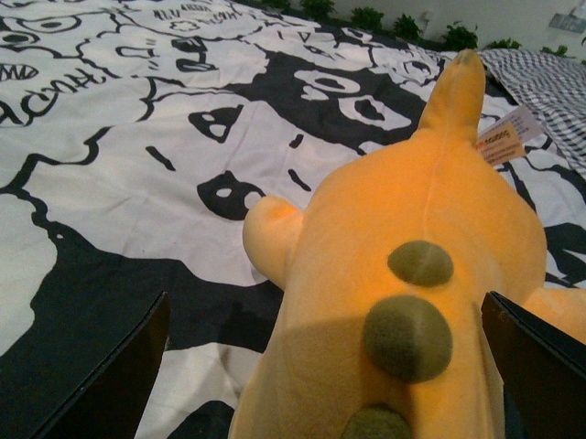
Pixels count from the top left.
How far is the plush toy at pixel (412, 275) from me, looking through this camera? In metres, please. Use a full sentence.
The plush toy at pixel (412, 275) sits 0.105 metres from the camera.
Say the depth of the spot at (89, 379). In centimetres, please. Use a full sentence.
The camera is separated from the spot at (89, 379) by 6.8 centimetres.
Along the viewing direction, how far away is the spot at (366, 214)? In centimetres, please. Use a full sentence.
The camera sees the spot at (366, 214) at a depth of 14.3 centimetres.
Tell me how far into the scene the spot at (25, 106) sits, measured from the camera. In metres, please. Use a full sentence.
From the viewpoint of this photo, the spot at (25, 106) is 0.387 metres away.
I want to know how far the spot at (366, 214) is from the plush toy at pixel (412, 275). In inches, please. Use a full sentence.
Taking depth into account, the spot at (366, 214) and the plush toy at pixel (412, 275) are 1.7 inches apart.
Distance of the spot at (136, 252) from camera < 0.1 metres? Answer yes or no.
No.
